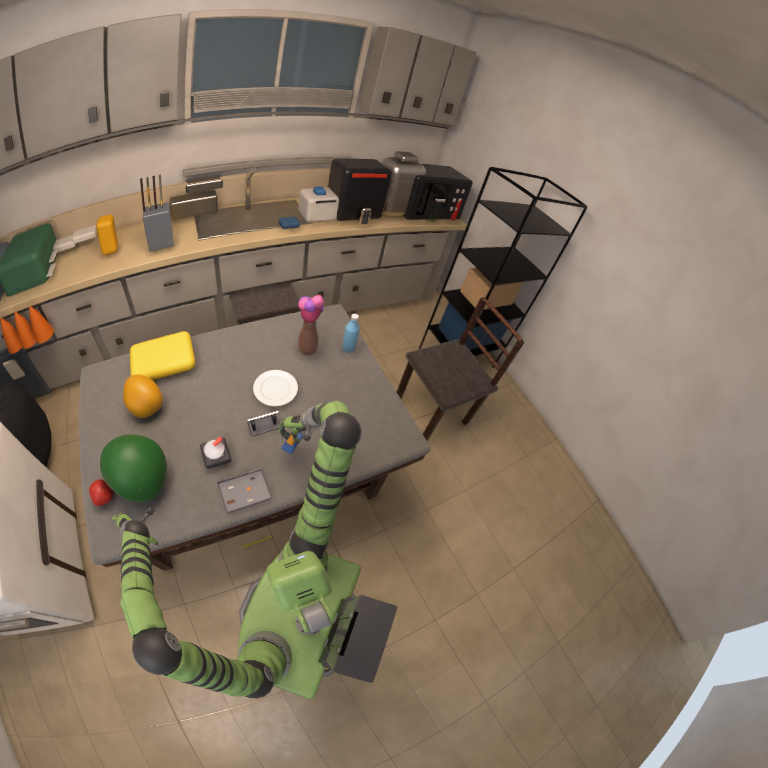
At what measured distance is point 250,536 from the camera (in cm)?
196.9

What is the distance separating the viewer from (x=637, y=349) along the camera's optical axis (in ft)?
6.864

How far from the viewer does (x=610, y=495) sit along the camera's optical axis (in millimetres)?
2522

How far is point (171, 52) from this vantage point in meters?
1.327

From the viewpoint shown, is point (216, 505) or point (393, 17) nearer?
point (216, 505)

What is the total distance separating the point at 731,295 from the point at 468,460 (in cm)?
214.7

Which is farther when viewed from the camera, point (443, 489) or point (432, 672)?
point (443, 489)

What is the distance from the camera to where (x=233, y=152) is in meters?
2.307

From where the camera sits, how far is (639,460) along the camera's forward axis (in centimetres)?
223.3

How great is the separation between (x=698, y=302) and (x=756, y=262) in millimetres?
481

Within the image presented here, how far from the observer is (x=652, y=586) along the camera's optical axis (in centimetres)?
216.0

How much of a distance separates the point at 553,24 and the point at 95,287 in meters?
3.775

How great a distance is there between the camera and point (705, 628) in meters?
1.657

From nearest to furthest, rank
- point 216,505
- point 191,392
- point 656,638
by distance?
point 216,505
point 191,392
point 656,638

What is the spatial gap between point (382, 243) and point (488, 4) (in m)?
2.307

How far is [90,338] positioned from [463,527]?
2.970 m

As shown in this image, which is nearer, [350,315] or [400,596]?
[400,596]

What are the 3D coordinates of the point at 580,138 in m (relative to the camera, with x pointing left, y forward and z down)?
(-1.389, 1.918, -1.736)

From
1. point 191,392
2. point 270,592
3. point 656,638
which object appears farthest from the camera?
point 656,638

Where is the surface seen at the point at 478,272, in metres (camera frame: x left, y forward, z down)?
(-0.680, 2.492, -0.802)

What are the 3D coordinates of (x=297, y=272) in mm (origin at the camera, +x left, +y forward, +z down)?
(658, 2643, -848)

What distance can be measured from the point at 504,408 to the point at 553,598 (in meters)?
1.612

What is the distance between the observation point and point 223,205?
2458mm
